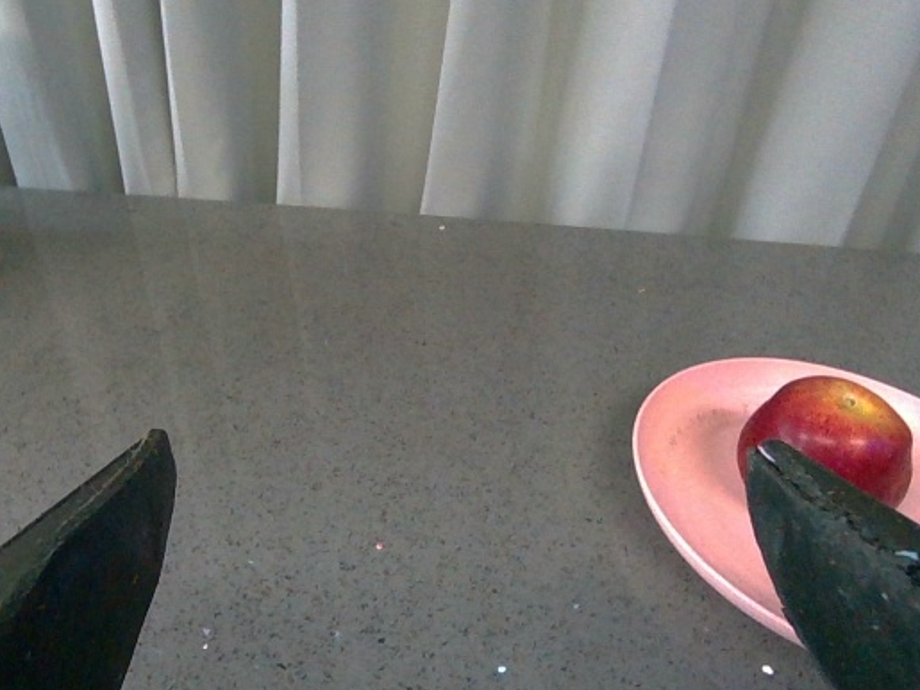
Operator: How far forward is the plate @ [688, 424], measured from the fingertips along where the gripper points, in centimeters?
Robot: 28.1 centimeters along the approach axis.
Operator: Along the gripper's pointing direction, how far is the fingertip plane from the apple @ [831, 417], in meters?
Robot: Approximately 0.215 meters.
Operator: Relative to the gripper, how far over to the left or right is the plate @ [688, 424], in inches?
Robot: Probably 7.3 inches to the right.
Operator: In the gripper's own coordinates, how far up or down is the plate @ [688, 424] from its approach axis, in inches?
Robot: It's 8.8 inches down in the gripper's frame.
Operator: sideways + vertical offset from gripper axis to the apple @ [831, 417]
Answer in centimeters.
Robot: Shift 22.3 centimeters to the right and 16.4 centimeters down.
